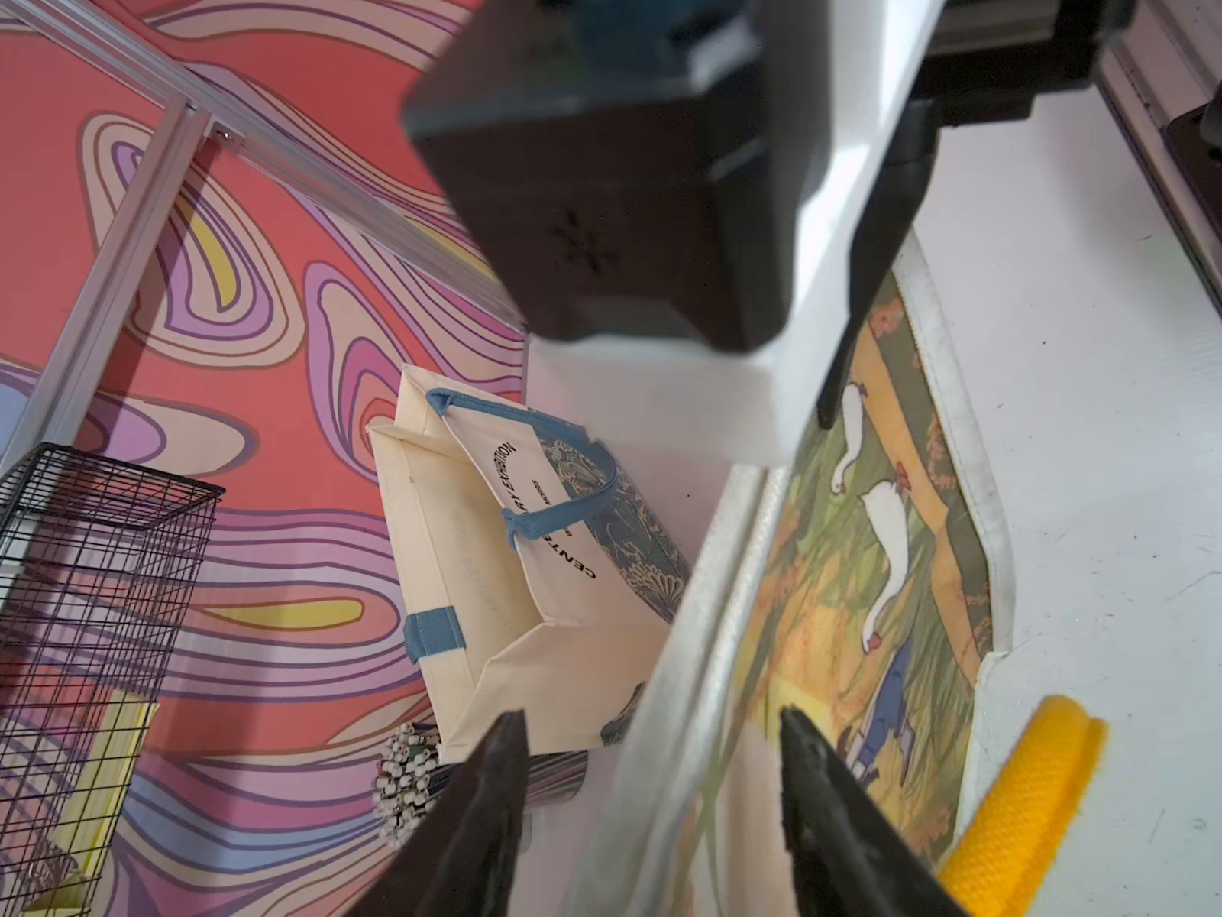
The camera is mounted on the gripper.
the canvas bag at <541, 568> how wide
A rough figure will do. The physical width of the canvas bag at <541, 568> comes out to 26 cm.
